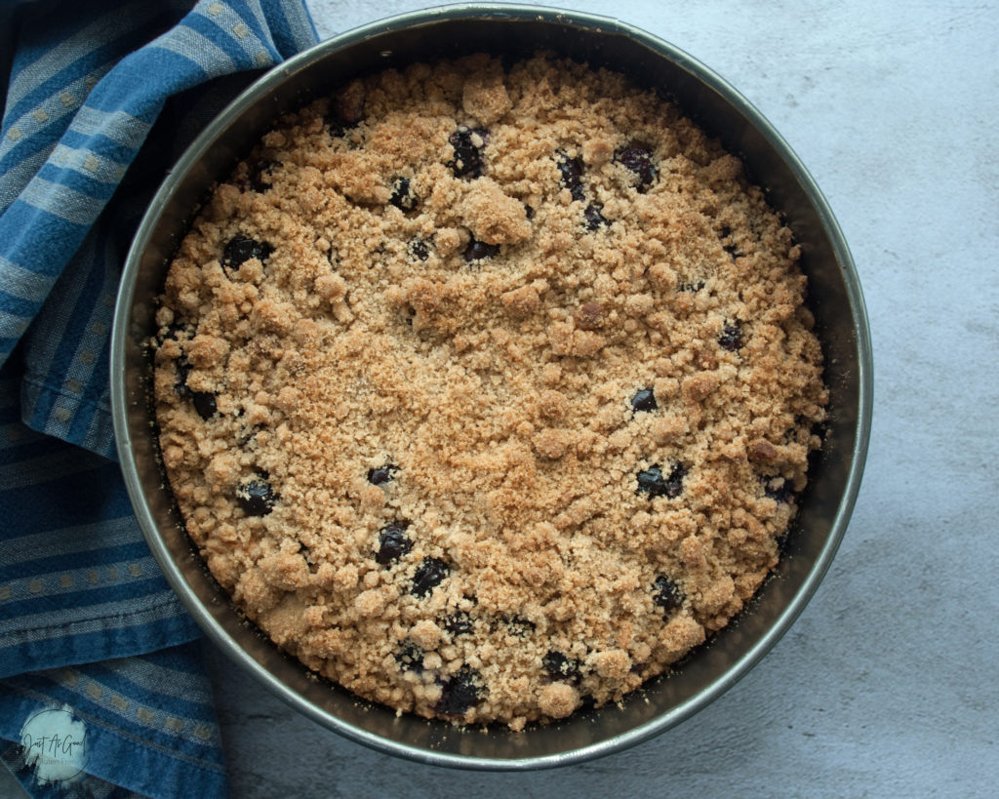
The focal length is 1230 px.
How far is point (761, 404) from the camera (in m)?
0.415
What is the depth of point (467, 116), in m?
0.430
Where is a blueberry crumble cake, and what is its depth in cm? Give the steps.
Pixel: (489, 389)
Edges: (249, 160), (729, 619)
Size in pixels = √((729 - 249)² + (619 - 160)²) = 664 px
Real size ≈ 22.5 cm
Depth = focal length × real size / size in pixels = 1230 × 22.5 / 664 = 41.7 cm
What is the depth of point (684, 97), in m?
0.429
